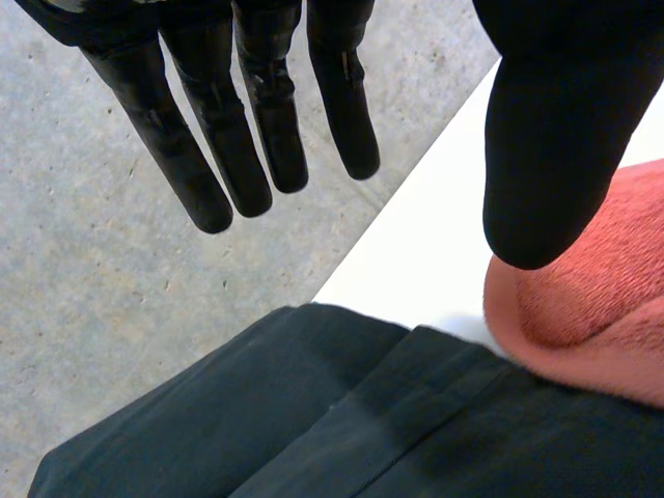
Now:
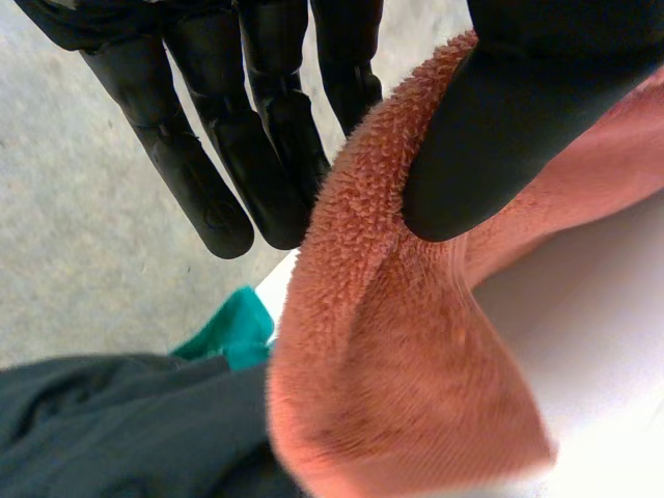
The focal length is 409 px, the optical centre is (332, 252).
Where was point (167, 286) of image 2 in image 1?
[199, 307]
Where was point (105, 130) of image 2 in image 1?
[104, 119]
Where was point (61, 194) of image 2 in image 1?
[59, 202]
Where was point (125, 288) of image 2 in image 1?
[147, 314]
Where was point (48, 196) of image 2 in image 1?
[44, 206]
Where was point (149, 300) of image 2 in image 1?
[179, 326]
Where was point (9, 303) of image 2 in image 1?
[10, 343]
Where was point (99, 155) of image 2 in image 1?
[99, 150]
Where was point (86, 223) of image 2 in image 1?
[92, 235]
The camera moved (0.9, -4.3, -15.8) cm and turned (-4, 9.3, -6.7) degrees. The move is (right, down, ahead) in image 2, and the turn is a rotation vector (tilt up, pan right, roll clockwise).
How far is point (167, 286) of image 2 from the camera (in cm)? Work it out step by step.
In image 1: (199, 307)
Lens distortion: small
Without the rotation = (199, 307) rotated by (4, -9.3, 6.7) degrees = (118, 260)
Shift in x = 118 - 167 = -49 px
Pixels from centre = 118 - 332 = -214 px
Depth = (focal length * move right - pixels from centre * move ahead) / shift = (409 * 0.9 - (-214) * (-15.8)) / (-49) = (368.1 - 3381.2) / (-49) = -3013.1 / (-49) = 61.5 cm
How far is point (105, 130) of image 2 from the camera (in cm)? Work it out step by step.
In image 1: (104, 119)
Lens distortion: small
Without the rotation = (104, 119) rotated by (4, -9.3, 6.7) degrees = (21, 35)
Shift in y = 35 - 130 = -95 px
Pixels from centre = 35 - 252 = -217 px
Depth = (focal length * move down - pixels from centre * move ahead) / shift = (409 * (-4.3) - (-217) * (-15.8)) / (-95) = (-1758.7 - 3428.6) / (-95) = -5187.3 / (-95) = 54.6 cm
